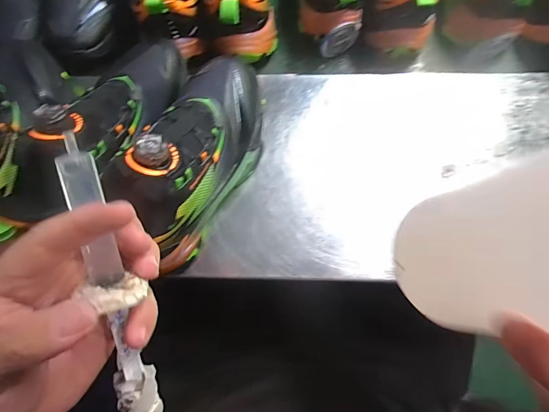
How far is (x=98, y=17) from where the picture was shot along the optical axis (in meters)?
0.456

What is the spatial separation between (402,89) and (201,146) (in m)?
0.253

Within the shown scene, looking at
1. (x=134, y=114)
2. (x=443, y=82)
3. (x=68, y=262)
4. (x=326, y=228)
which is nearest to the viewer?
(x=68, y=262)

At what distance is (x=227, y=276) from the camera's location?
37.5 centimetres

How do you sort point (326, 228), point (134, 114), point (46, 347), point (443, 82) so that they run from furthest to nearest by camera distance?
point (443, 82), point (326, 228), point (134, 114), point (46, 347)

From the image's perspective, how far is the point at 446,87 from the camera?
1.436 feet

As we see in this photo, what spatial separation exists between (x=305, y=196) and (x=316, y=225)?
3.4 centimetres

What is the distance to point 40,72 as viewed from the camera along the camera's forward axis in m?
0.407

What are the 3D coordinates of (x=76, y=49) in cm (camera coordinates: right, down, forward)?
(-23.2, -18.4, 43.5)

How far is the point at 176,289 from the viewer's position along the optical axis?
14.27 inches

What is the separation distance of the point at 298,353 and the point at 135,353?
13.04 inches

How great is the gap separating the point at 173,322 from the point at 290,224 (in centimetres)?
15.7

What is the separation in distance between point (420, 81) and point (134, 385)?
42.5 centimetres

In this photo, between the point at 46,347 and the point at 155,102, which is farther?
the point at 155,102

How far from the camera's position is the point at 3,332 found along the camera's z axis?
153mm

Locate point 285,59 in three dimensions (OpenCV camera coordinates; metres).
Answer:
(0.014, -0.190, 0.484)

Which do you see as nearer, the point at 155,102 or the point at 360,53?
the point at 155,102

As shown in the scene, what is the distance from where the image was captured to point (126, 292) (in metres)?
0.175

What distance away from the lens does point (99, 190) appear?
18.3 cm

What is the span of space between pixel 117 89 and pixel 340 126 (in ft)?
0.782

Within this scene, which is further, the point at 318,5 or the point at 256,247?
the point at 318,5

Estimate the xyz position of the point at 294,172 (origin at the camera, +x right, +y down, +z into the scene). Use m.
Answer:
(0.022, -0.037, 0.410)

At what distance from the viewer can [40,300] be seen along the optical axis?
7.19 inches
